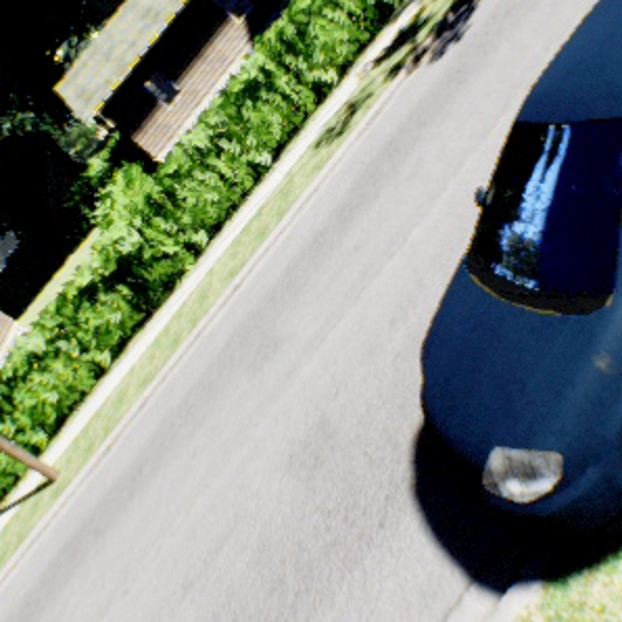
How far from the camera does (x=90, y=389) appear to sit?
16.8 m

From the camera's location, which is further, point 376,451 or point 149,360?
point 149,360

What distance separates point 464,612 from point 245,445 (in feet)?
13.7

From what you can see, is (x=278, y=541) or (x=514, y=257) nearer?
(x=514, y=257)

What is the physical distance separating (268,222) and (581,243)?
9769 millimetres

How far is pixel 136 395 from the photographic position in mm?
13004

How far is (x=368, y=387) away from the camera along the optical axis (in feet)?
23.3

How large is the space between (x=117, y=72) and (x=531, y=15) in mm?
22126

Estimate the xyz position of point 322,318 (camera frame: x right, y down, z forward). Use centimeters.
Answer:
(13, 5, 889)

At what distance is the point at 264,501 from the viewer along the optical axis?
24.3 ft

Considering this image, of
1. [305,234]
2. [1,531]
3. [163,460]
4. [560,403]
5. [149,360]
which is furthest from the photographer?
[1,531]

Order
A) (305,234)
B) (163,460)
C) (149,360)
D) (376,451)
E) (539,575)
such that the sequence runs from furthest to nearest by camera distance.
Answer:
(149,360) > (305,234) > (163,460) > (376,451) > (539,575)

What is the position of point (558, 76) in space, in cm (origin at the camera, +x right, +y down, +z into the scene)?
(162, -156, 429)

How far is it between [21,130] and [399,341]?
3859cm

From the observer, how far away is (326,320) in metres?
8.76

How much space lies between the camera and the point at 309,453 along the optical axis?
724cm

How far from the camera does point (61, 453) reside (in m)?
14.8

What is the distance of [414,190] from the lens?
8977 millimetres

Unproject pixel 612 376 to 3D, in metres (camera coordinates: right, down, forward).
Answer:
(1.49, 0.30, 3.48)

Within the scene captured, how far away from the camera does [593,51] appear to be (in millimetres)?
4050

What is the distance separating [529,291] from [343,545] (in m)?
3.02

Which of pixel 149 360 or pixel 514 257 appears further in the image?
pixel 149 360

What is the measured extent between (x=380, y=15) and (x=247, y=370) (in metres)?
11.5
